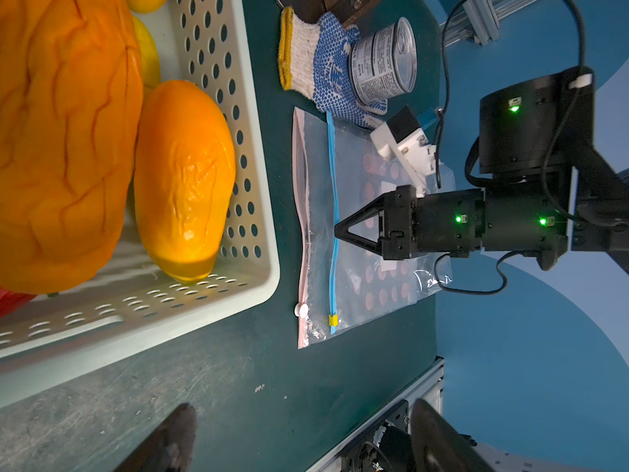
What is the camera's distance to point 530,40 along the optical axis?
54.1cm

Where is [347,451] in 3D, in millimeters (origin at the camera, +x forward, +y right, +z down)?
(368, 48, 296)

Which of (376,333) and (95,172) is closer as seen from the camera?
(95,172)

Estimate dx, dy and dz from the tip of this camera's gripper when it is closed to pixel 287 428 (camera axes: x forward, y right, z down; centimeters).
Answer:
(20.4, -2.7, 15.5)

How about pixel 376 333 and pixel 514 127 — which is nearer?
pixel 514 127

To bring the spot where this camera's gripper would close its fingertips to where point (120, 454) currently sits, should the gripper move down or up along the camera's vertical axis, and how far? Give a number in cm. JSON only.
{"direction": "down", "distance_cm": 9.3}

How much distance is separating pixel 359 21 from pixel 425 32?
0.797 feet

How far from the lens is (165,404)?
7.86 inches

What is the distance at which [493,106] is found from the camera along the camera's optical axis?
0.215 m

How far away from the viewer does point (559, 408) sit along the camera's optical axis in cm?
51.7

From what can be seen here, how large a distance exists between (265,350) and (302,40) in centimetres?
31.1

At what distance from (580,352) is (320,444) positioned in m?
0.514

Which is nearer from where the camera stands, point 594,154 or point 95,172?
point 95,172

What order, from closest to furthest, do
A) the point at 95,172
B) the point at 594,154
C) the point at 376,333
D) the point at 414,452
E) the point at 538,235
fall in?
the point at 414,452 → the point at 95,172 → the point at 594,154 → the point at 538,235 → the point at 376,333

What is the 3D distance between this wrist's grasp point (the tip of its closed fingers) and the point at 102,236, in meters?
0.109

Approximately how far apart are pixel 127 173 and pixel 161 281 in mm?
96

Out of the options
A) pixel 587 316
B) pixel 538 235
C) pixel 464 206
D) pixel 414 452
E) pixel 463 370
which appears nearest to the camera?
pixel 414 452

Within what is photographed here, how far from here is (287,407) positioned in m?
0.293

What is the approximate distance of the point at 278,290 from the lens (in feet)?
0.929

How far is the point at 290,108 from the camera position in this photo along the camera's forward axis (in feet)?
0.974

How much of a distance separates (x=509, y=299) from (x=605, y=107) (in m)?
0.343

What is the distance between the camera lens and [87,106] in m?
0.101

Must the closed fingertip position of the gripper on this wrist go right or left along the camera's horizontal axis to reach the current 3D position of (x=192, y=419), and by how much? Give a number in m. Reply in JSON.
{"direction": "left", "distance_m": 0.038}

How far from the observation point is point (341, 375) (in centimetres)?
36.8

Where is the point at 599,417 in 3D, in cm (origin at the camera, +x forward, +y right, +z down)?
(48.5, 52.2, 31.0)

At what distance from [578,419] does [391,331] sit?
1.318ft

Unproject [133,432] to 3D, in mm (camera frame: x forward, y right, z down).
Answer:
(183, -137, 139)
